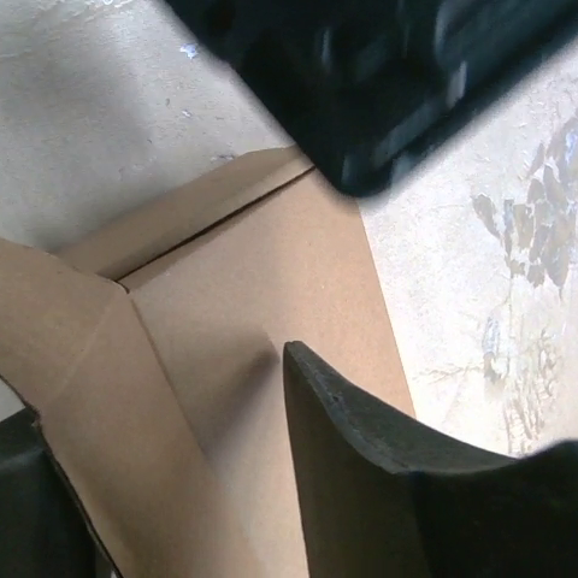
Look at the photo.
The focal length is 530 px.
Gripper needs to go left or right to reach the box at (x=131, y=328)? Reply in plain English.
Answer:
In the photo, the box is found to the left of the gripper.
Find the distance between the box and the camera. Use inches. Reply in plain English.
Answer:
Along the camera's viewing axis, the box is 4.1 inches out.
